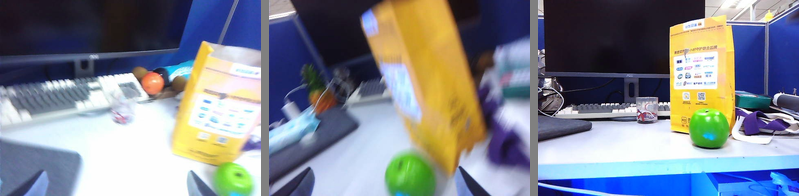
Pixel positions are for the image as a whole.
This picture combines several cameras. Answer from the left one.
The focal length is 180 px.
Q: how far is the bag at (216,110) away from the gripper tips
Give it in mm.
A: I estimate 338 millimeters.
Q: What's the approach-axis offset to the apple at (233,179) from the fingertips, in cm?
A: It's 18.8 centimeters.
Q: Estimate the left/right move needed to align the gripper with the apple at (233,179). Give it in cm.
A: 20.8 centimeters right, approximately.
